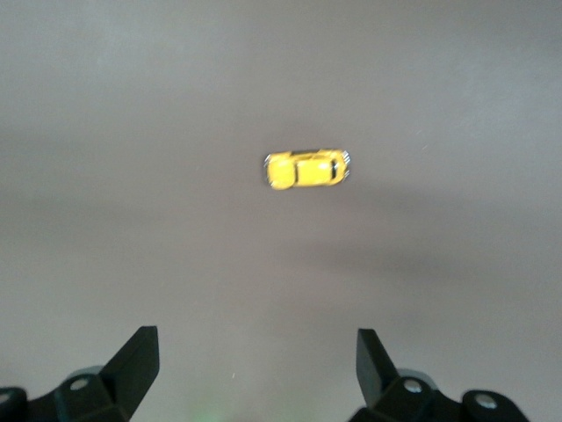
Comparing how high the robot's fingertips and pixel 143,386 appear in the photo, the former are higher.
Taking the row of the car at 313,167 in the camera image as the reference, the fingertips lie below it.
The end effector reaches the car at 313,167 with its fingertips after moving 52 mm to the right, 85 mm up and 285 mm forward.
